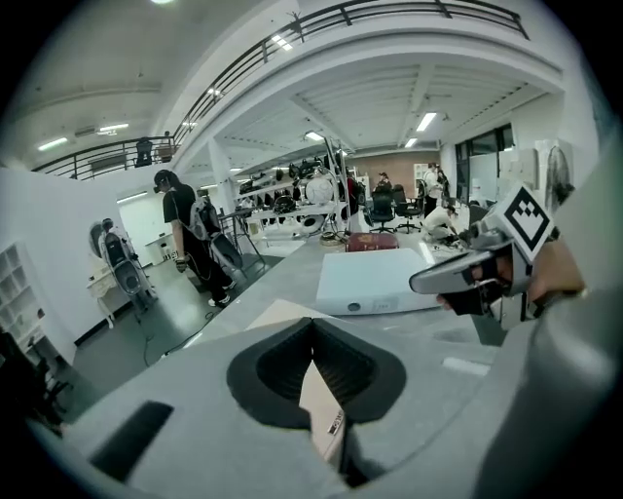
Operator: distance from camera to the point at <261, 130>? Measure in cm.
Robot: approximately 293 cm
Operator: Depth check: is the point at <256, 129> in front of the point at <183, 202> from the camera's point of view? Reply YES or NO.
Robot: NO
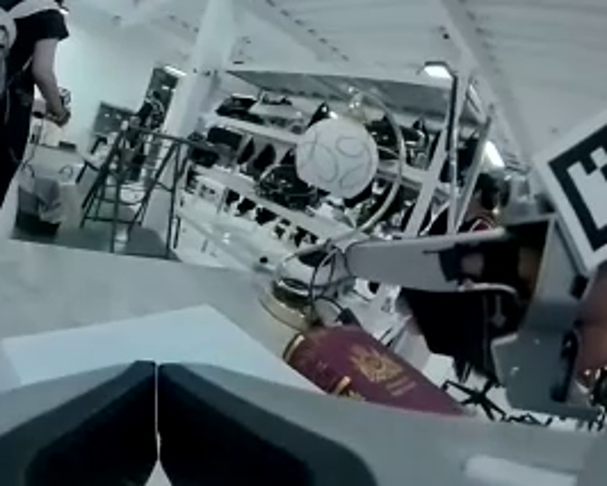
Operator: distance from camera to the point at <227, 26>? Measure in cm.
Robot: approximately 265 cm
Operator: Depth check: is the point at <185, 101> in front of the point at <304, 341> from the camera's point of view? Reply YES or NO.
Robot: NO
